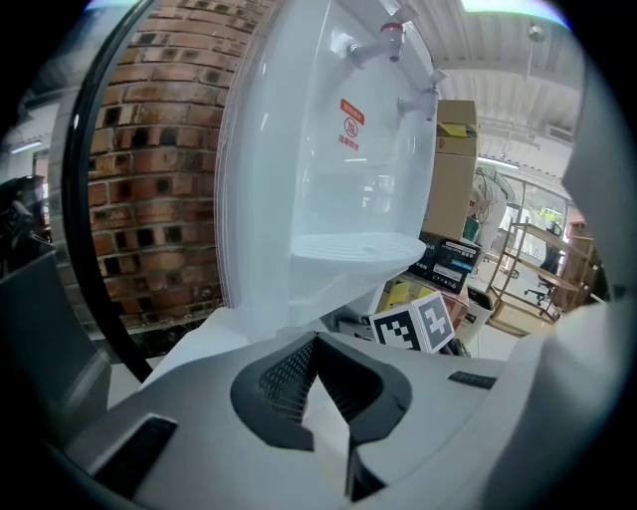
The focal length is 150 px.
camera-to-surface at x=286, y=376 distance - 2.6 inches
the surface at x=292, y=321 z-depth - 3.7 inches
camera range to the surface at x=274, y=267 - 3.0 inches
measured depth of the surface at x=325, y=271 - 3.4 inches
